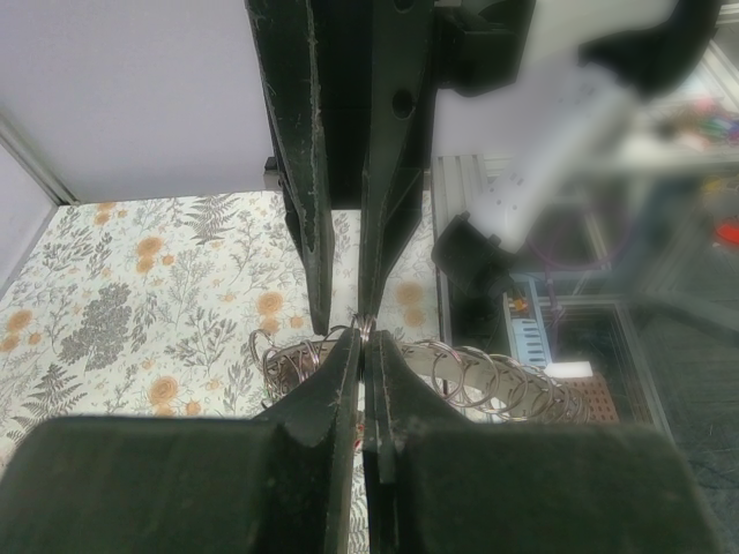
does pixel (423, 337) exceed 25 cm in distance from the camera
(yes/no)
yes

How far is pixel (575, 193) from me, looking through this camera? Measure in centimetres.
73.1 cm

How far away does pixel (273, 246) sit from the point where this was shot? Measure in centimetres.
72.1 cm

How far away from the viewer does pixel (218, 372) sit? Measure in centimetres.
59.6 cm

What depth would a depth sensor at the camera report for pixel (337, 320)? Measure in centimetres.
62.4 cm

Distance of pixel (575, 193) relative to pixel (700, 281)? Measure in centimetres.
22.4 cm

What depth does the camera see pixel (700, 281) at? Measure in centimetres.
60.0 cm

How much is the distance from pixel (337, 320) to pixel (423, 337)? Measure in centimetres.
12.1 cm

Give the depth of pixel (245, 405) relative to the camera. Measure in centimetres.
56.4 cm

